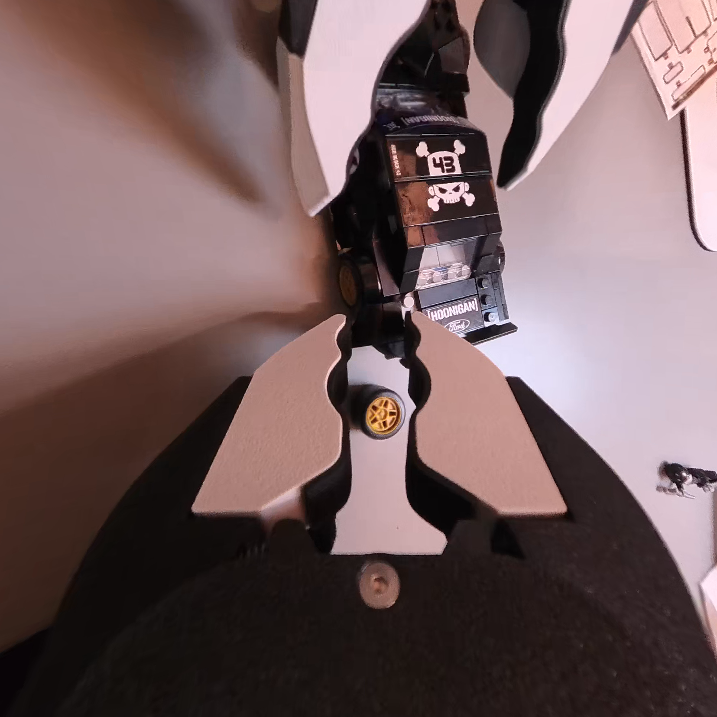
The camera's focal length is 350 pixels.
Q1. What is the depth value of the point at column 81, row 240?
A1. About 132 millimetres.

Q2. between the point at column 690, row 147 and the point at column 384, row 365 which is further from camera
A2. I think the point at column 690, row 147.

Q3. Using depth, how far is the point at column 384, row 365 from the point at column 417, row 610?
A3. Around 131 millimetres, point to point.

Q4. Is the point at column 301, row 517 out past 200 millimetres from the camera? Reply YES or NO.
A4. NO

